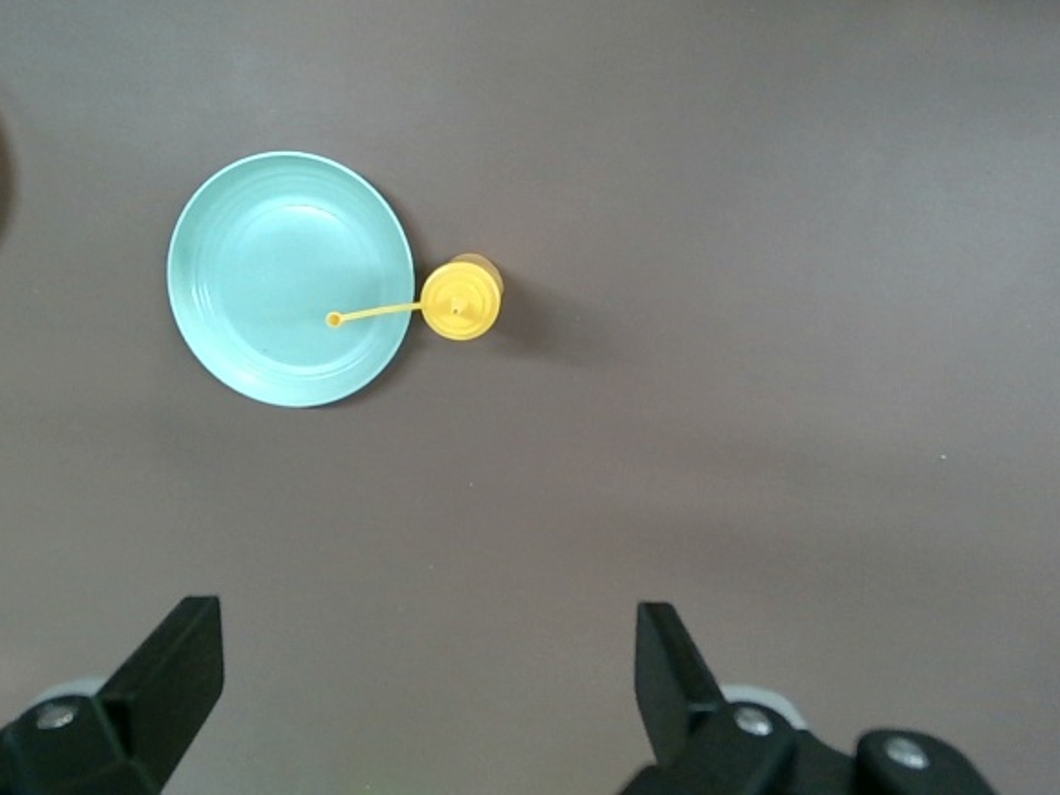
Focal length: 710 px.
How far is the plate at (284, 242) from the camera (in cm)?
55.6
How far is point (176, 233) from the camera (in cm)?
54.9
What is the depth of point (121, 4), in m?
0.551
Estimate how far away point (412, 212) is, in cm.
56.0
